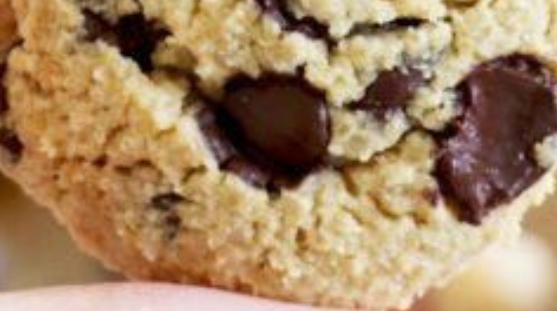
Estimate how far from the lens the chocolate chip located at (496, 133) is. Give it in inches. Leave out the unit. 13.1
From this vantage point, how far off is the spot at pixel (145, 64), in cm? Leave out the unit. 33.6
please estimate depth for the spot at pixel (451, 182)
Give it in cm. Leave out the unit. 33.3
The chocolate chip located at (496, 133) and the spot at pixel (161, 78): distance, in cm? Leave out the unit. 2.7
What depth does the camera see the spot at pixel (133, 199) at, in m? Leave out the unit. 0.335
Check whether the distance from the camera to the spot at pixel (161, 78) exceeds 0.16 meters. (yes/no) Yes
